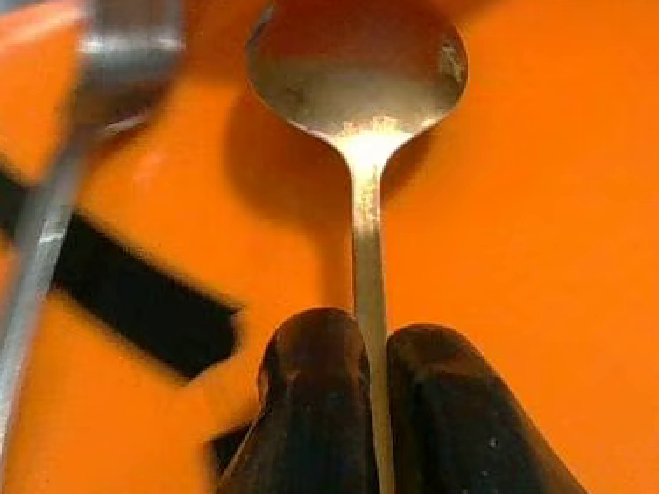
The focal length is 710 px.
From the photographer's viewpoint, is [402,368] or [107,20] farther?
[107,20]

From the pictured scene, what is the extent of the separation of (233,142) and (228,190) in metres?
0.011

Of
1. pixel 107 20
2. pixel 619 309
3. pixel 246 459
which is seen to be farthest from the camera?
pixel 107 20

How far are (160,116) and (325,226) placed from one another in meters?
0.046

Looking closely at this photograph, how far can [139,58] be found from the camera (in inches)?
5.86

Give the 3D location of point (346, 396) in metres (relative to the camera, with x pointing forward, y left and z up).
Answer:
(0.074, -0.002, -0.016)

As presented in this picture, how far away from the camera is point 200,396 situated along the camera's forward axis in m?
0.113

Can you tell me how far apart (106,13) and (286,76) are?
0.051 meters

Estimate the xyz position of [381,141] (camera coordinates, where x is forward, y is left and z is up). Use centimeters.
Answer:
(12.3, -0.9, 1.8)

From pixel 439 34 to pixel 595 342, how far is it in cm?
6.2

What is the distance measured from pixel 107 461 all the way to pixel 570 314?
7.6 cm

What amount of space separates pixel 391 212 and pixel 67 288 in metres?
0.060

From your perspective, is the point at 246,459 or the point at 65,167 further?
the point at 65,167

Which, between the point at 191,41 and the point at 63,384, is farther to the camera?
the point at 191,41

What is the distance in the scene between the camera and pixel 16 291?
0.405ft

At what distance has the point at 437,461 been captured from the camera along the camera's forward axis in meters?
0.066

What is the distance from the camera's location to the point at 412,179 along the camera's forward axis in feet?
0.421

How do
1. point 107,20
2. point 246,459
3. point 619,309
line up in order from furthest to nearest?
point 107,20 > point 619,309 > point 246,459

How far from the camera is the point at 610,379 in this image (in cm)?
10.5

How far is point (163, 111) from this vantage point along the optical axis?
14.7 cm

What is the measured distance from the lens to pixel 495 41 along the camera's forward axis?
142 mm

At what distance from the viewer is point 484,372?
0.267ft

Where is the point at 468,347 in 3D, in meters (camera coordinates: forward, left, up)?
(0.092, -0.018, -0.013)
